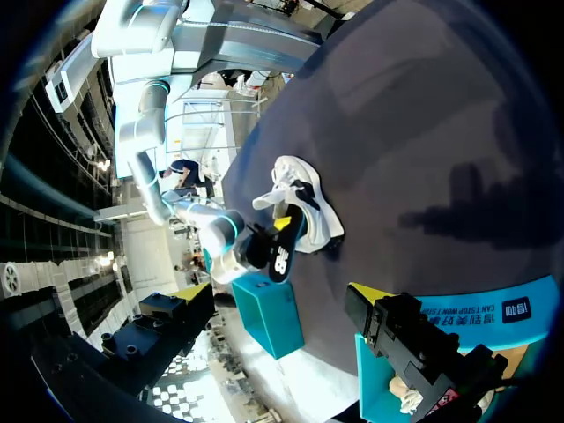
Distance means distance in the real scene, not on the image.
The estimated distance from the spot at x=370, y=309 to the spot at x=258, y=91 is 9 feet.
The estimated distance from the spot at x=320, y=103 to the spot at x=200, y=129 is 13 feet.
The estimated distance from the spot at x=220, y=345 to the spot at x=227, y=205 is 26 feet.
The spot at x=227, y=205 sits 4 feet from the camera.
